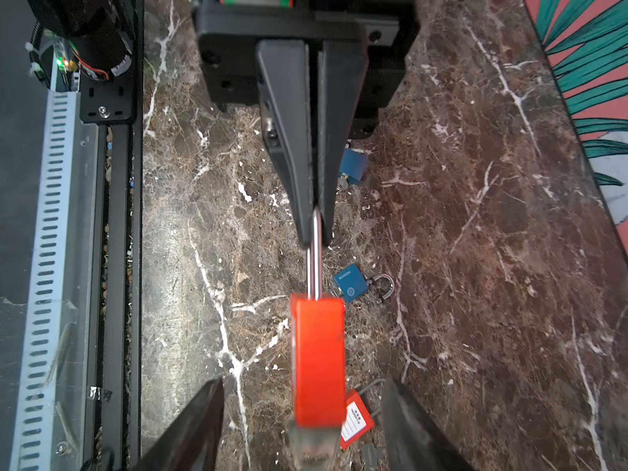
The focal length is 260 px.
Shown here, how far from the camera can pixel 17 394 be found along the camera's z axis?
275 millimetres

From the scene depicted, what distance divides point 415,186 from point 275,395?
1.103ft

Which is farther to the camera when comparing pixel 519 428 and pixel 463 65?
pixel 463 65

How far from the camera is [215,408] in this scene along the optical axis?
80 millimetres

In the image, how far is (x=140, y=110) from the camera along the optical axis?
1.264 ft

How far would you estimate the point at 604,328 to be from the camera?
398 mm

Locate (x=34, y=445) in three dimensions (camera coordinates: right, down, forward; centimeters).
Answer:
(-30.4, 21.3, 26.6)

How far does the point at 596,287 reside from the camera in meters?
0.413

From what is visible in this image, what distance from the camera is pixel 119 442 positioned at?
28.0 cm

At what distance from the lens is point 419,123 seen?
0.446 m

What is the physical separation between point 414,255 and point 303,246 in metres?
0.305

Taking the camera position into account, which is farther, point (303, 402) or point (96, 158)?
point (96, 158)

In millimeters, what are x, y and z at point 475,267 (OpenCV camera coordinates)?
(233, 44, 395)

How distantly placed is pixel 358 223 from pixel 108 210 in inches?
13.64

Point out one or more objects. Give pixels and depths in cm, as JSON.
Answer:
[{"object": "steel shackle", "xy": [314, 269], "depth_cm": 11.5}, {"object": "small blue padlock", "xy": [351, 281], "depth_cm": 35.0}, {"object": "red block-bodied padlock", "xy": [318, 354], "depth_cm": 10.4}]

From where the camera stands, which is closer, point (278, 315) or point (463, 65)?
point (278, 315)

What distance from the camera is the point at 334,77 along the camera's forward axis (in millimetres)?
115

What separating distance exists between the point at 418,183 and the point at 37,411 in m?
0.552
